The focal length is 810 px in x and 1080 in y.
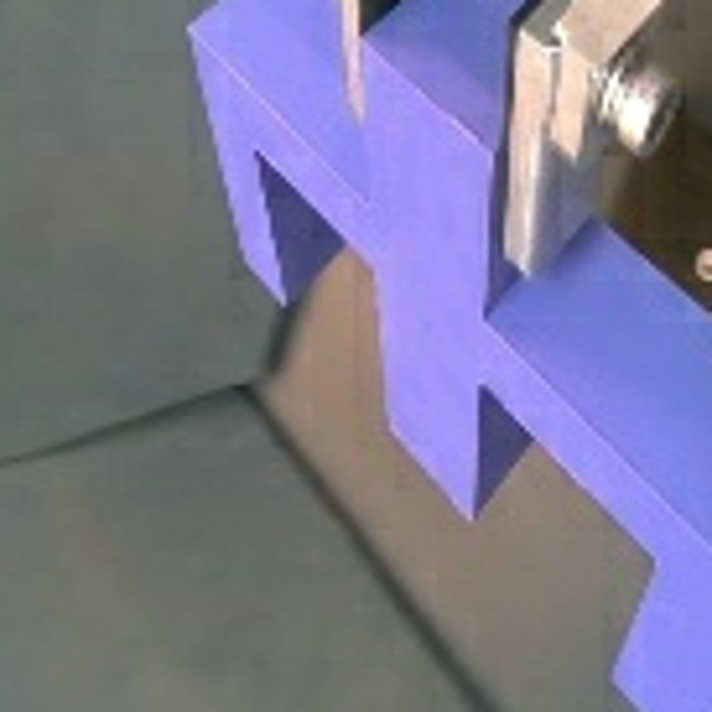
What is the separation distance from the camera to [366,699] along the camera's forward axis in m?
0.415

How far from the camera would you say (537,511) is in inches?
14.91

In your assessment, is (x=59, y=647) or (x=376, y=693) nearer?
(x=376, y=693)

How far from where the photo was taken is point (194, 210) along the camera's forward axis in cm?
45.0

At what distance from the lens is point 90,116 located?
432 mm

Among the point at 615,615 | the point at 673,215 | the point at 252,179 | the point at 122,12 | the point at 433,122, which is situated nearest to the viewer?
the point at 433,122

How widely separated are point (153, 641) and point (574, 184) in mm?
379

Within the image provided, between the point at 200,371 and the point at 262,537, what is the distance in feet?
0.273

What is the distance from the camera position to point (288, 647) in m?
0.433

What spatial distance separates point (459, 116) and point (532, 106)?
19 mm

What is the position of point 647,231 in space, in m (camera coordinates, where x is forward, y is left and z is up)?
(0.327, -0.121, 0.039)

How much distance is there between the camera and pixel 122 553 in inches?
18.61

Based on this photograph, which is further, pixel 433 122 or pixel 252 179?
pixel 252 179

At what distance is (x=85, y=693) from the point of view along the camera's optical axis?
443mm

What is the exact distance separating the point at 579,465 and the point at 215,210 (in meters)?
0.333

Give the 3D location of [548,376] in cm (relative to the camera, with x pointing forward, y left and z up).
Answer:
(14.2, -3.4, -0.3)

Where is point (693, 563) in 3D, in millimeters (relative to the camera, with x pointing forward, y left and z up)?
(132, -57, -26)

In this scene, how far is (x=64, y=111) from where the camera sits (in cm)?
43.0

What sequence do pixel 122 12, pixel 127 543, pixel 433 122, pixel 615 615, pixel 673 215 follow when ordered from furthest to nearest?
pixel 127 543 → pixel 122 12 → pixel 615 615 → pixel 673 215 → pixel 433 122

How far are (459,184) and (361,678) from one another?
322 millimetres

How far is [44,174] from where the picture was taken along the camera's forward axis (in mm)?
441

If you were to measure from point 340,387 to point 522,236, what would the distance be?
0.332 metres

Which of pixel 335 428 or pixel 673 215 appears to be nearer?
pixel 673 215
